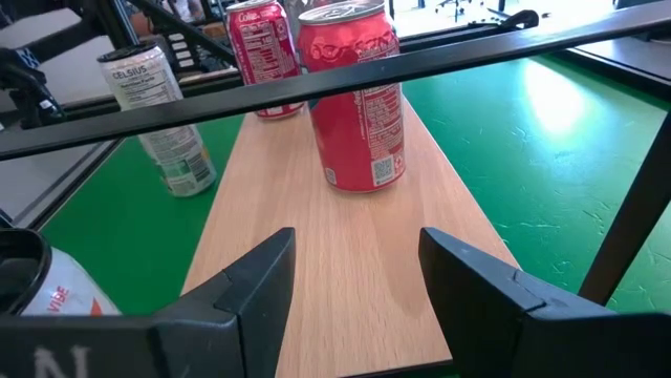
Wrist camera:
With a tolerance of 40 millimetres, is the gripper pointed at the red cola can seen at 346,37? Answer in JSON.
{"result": false}

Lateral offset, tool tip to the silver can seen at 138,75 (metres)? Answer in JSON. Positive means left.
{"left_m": 0.193}

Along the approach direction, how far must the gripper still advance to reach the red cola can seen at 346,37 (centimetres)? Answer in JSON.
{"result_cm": 12.3}

